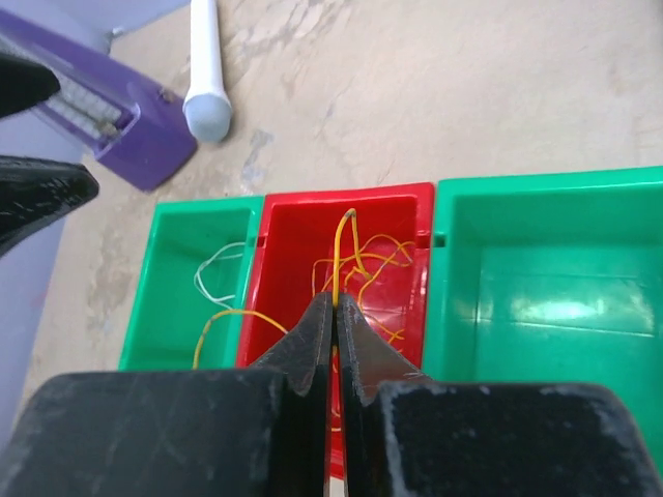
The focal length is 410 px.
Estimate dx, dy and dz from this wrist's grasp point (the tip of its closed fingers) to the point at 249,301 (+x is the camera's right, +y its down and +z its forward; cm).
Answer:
(-5.7, 1.2, 11.4)

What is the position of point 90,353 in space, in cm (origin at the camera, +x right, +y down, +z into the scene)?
(-28.9, 11.5, 46.8)

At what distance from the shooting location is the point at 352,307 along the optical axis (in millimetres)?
126

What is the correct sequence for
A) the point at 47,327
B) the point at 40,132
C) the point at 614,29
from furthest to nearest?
the point at 40,132 → the point at 47,327 → the point at 614,29

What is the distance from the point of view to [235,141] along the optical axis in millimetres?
433

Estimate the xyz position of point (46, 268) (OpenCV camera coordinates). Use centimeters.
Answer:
(-43.8, 2.1, 60.0)

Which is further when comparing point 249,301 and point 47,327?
point 47,327

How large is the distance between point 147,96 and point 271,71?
139mm

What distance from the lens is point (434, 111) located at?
1.063 feet

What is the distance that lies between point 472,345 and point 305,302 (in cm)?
11.7

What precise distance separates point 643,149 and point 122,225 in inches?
20.51

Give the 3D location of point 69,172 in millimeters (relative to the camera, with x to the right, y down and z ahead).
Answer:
(-86, -26, 129)

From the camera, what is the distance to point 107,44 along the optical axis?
685 millimetres

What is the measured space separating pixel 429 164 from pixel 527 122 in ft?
0.242

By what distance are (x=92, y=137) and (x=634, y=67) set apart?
477mm

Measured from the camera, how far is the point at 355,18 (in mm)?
392

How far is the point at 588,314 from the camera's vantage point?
0.774 feet

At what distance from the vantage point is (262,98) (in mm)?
430

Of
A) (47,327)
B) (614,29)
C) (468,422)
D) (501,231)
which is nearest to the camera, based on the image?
(468,422)

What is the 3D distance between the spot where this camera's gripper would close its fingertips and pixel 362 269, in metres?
0.160

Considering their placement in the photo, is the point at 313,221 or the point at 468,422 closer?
the point at 468,422

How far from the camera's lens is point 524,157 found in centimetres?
28.0

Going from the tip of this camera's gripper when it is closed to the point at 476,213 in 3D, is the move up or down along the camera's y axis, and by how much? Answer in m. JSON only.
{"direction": "up", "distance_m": 0.041}

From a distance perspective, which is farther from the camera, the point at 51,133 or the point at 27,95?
the point at 51,133

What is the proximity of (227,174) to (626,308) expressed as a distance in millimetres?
361

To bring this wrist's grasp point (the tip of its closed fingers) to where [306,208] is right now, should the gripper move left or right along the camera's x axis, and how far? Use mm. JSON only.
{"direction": "left", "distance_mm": 20}

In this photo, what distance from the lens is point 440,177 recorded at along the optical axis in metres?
0.307
